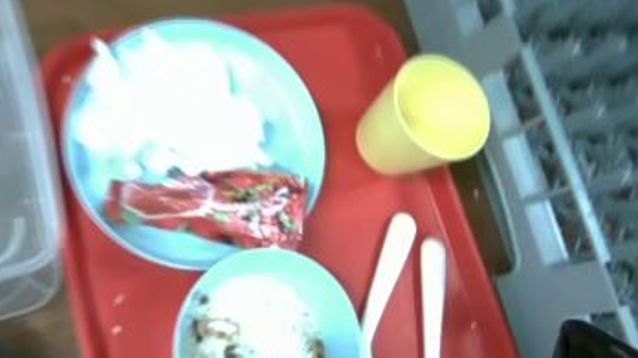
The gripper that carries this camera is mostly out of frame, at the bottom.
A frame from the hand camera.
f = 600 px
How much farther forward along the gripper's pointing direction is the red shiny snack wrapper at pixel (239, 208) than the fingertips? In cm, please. Estimated 27.3 cm.
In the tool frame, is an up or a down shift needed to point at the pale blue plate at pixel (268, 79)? Go down.
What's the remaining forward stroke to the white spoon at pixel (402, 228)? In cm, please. 31.1 cm or so.
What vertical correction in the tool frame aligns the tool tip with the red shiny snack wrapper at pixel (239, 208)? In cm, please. Shift 14.8 cm down.
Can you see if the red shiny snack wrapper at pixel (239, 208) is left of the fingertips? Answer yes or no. yes
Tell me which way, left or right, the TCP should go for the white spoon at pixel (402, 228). Right, that's it.
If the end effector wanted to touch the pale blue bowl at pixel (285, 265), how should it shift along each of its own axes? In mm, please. Move 11 mm right, 174 mm down and 245 mm forward.
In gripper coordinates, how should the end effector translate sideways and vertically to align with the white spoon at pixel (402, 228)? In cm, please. To center the white spoon at pixel (402, 228) on the tool axis, the gripper moves 10.3 cm right and 19.1 cm down.
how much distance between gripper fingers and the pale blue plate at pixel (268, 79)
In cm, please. Estimated at 37.9 cm.
